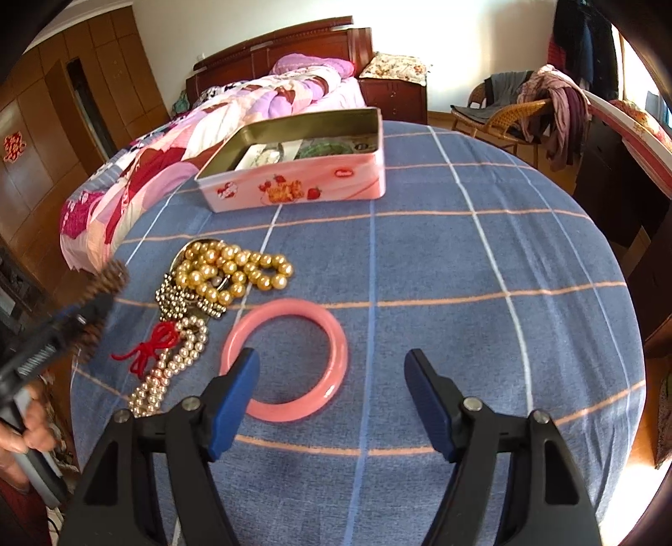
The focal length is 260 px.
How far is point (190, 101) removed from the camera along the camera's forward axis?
202.7 centimetres

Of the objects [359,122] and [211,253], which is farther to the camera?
[359,122]

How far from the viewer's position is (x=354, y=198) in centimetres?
22.9

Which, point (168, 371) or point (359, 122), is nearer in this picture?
point (168, 371)

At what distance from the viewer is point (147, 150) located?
2.249 feet

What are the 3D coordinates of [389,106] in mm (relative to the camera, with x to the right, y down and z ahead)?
(488, -1417, 1629)

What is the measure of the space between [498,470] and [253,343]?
6.36 inches

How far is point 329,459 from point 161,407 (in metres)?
0.117

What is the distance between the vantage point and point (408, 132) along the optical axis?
0.302m

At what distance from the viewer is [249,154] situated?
12.74 inches

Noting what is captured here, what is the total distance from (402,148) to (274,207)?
17.7cm

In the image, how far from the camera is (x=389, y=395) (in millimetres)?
122

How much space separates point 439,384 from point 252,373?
73 millimetres

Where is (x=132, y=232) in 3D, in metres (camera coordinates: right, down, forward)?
(-0.273, -0.075, 0.276)

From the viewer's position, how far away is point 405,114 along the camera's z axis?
164.3 centimetres

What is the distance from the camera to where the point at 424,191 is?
0.221 m

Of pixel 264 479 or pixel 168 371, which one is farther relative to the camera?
pixel 168 371

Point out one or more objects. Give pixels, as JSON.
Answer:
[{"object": "pale pearl strand", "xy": [168, 374]}]
